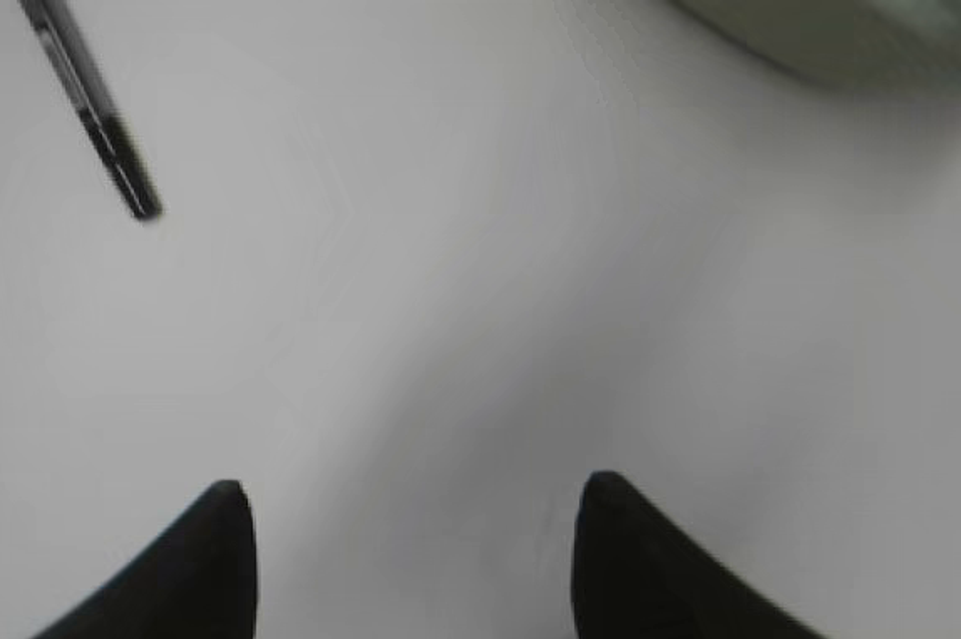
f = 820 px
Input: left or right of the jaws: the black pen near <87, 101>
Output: Left.
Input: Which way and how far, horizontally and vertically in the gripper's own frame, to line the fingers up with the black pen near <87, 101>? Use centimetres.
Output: 8.8 cm left, then 4.7 cm up.
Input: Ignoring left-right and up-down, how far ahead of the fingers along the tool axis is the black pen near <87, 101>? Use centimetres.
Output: 14.0 cm.
